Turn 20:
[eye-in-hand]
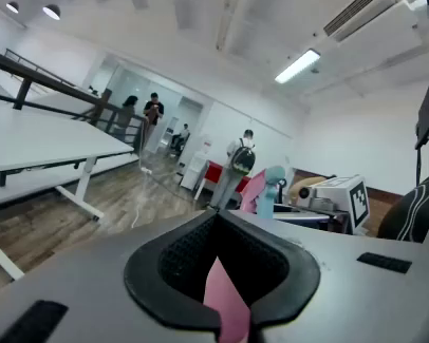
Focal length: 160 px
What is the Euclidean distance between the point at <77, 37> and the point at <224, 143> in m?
approx. 6.50 meters

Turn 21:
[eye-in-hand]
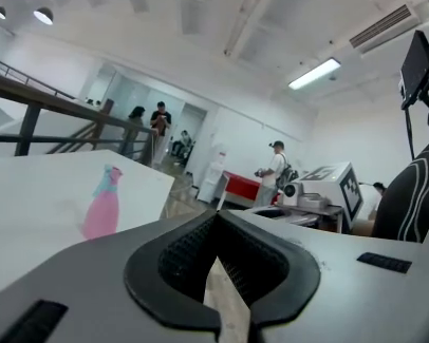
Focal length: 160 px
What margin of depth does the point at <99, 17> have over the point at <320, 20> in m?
approx. 1.18 meters

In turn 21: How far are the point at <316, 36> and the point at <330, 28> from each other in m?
approx. 0.35 meters

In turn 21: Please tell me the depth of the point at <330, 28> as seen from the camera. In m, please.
approx. 1.81 meters

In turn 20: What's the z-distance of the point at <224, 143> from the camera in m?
approx. 4.46 meters

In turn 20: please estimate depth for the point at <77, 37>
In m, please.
approx. 3.24 meters

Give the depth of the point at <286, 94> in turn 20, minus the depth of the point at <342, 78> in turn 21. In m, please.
1.63 meters

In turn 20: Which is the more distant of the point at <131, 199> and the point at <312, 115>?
the point at <312, 115>

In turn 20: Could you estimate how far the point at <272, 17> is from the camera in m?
approx. 2.14 meters

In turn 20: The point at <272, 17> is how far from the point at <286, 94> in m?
approx. 2.58 meters

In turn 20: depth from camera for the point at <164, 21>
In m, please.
approx. 3.53 meters

